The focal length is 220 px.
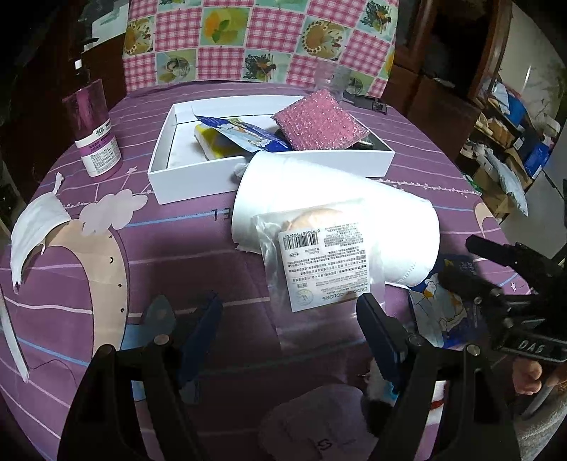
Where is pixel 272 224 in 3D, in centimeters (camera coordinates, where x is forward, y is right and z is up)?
(12.3, -0.9, 0.8)

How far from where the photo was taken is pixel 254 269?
15.8 cm

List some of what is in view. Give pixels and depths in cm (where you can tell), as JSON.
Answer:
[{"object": "white box", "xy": [198, 177], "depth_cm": 17.6}, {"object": "blue packet", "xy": [245, 133], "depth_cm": 20.8}, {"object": "white paper roll", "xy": [313, 181], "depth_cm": 13.4}, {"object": "label", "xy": [319, 262], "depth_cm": 12.2}, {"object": "purple bottle", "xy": [94, 129]}, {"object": "pink sponge", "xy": [319, 120], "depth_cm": 21.8}]

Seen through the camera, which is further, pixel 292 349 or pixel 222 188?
pixel 222 188

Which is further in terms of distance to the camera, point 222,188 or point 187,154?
point 187,154

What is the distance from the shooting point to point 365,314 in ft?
0.332

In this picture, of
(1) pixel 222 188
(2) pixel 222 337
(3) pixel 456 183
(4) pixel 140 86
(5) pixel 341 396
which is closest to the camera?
(5) pixel 341 396

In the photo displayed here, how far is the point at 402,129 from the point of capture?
40.2 cm

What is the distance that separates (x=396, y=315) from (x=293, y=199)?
0.387 feet

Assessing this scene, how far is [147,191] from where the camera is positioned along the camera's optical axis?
193 mm

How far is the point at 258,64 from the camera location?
432 millimetres

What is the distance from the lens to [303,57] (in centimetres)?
42.1

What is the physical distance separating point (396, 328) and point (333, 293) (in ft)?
0.164

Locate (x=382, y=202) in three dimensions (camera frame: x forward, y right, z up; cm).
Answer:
(13.2, 6.2, 2.3)

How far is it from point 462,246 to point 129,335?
0.346 meters

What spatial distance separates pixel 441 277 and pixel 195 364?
20.7 cm

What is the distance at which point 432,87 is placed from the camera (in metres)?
0.468

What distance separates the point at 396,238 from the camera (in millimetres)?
126
